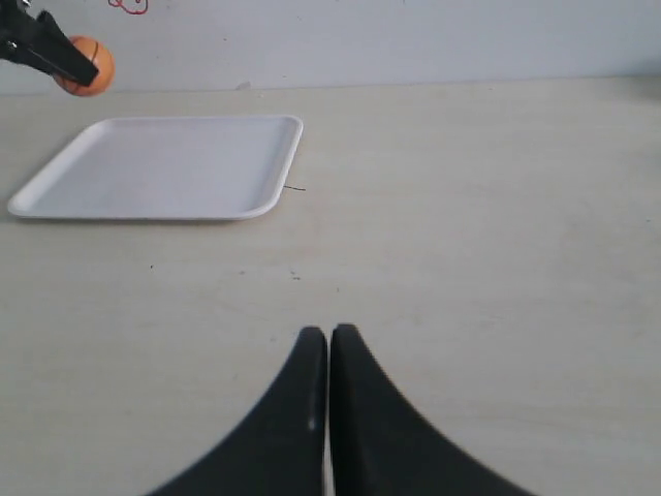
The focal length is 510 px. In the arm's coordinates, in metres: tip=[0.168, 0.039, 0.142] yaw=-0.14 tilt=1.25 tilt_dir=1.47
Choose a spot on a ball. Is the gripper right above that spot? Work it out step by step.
Ball: at (101, 66)
Spot straight below the gripper: below the image
Gap right in the image ≈ -0.203 m
Gap up in the image ≈ 0.364 m
Image right, in the arm's axes = (cos(yaw), sin(yaw)) = (cos(-0.14), sin(-0.14)) = (0.990, -0.140)
Image up, in the arm's axes = (-sin(yaw), cos(yaw)) = (0.140, 0.990)
Move = gap right × image right + gap up × image up = -0.203 × (0.990, -0.140) + 0.364 × (0.140, 0.990) = (-0.150, 0.389) m
Goal = tip + move = (0.168, 0.039) + (-0.150, 0.389) = (0.018, 0.428) m
Distance to move = √((-0.150)² + 0.389²) = 0.417 m
Lined up (within 0.02 m)? 0.417 ≥ 0.02, so no
